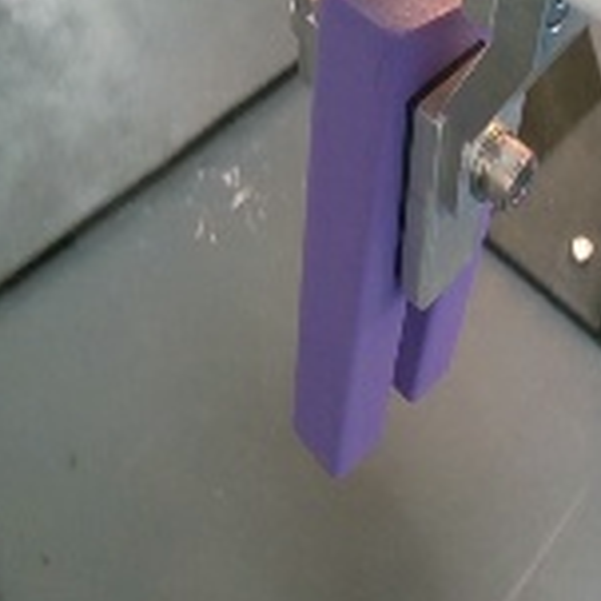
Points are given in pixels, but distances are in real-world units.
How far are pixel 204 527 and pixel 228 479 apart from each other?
18 mm

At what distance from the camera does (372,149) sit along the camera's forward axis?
0.129 metres

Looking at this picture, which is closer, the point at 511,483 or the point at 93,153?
the point at 511,483

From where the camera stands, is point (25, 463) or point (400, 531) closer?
point (400, 531)

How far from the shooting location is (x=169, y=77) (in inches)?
14.14

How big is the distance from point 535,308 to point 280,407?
0.417ft

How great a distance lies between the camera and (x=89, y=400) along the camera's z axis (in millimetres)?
291

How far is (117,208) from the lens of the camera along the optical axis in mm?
352

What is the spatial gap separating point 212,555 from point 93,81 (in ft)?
0.666

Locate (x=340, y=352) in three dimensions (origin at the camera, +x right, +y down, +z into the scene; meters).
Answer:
(0.011, 0.010, 0.161)

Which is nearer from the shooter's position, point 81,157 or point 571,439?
point 571,439

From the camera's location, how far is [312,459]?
0.264m

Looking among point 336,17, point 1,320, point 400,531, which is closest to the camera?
point 336,17

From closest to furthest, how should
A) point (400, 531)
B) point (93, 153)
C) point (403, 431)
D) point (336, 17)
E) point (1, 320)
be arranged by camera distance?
point (336, 17), point (400, 531), point (403, 431), point (1, 320), point (93, 153)

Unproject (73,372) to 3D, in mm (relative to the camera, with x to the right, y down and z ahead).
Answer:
(-106, 26, 299)

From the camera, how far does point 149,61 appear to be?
1.167 feet

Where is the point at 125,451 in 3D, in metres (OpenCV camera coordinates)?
(-0.076, 0.050, 0.275)

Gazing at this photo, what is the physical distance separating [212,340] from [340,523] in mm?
95

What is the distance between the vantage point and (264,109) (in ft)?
1.267

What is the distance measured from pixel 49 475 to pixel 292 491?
105mm

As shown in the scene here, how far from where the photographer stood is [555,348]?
281 mm

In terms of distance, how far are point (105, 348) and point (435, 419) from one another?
0.158m

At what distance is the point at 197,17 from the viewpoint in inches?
14.47
